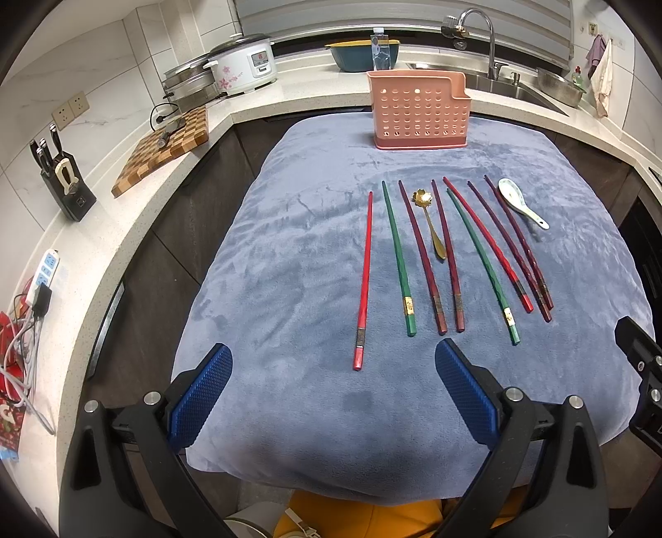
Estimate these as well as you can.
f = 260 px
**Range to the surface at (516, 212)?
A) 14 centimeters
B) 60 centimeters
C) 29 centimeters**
C)

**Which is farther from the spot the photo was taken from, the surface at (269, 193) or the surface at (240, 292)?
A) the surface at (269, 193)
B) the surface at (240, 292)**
A)

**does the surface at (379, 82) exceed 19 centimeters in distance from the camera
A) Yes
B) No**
A)

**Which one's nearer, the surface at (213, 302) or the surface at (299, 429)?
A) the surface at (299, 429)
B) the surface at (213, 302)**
A)

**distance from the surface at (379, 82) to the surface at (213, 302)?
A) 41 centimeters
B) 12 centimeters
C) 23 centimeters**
A)

